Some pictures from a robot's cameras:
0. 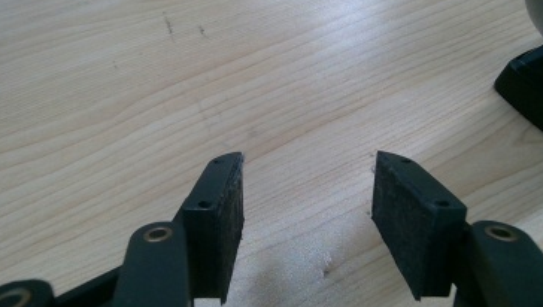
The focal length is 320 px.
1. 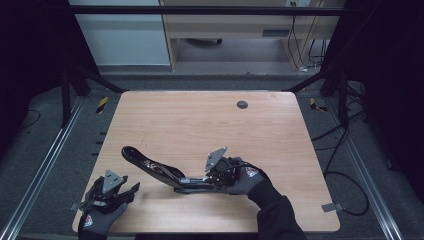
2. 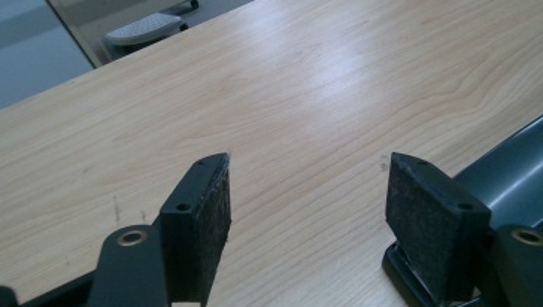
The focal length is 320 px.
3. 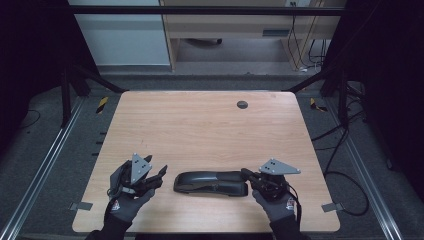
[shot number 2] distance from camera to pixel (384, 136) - 26.7 cm
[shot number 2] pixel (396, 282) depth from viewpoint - 18.4 cm
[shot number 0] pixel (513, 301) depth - 4.8 cm
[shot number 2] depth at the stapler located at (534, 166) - 16.1 cm
